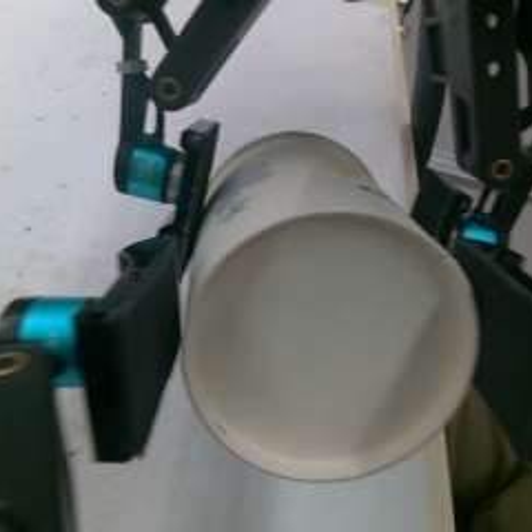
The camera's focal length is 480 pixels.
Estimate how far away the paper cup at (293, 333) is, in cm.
8.4
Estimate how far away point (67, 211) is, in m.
0.248
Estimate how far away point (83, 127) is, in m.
0.283
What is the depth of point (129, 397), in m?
0.076
